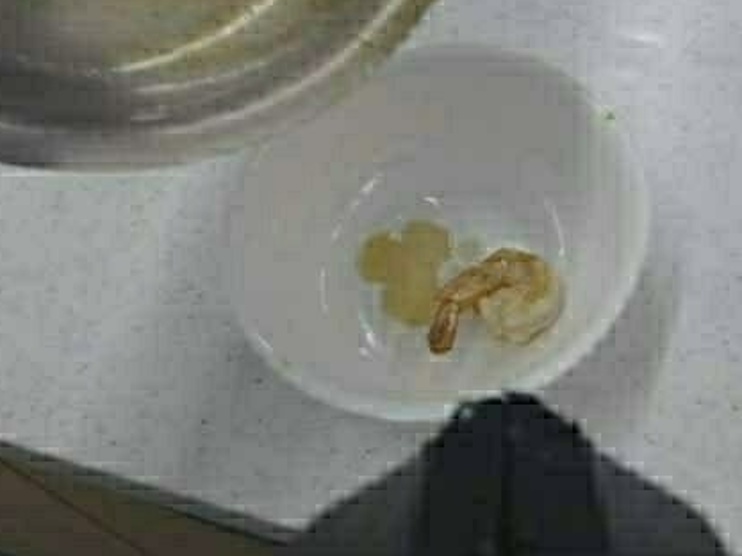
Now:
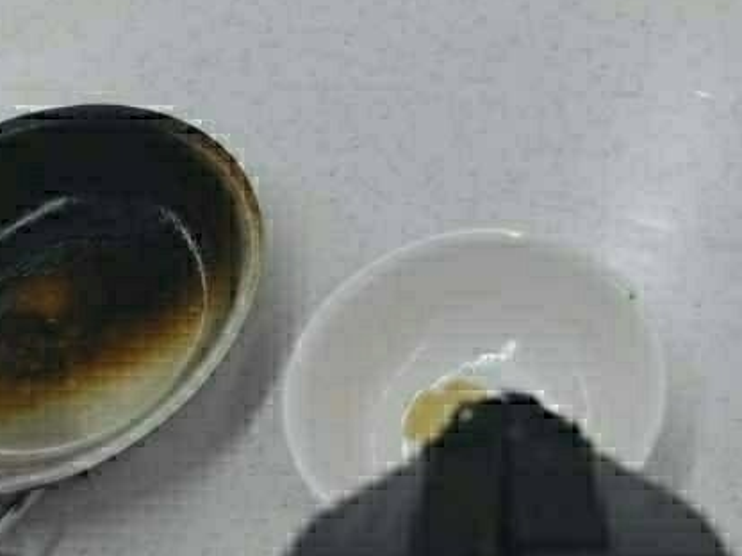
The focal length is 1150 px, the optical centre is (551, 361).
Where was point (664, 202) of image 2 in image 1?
[645, 11]
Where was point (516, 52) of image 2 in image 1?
out of view
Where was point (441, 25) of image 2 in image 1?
out of view
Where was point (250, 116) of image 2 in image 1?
out of view
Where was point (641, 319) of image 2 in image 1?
[619, 142]
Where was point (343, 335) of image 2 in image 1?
[284, 167]
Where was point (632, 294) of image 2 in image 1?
[609, 114]
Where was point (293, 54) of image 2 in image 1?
out of view
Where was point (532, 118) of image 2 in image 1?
out of view
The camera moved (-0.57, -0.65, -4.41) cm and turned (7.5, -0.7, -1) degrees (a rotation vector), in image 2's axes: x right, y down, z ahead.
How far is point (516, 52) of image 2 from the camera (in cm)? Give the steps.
In image 1: out of view, so can't triangulate
Depth ≈ 54.7 cm
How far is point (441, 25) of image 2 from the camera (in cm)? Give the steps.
In image 1: out of view, so can't triangulate
Depth ≈ 56.2 cm
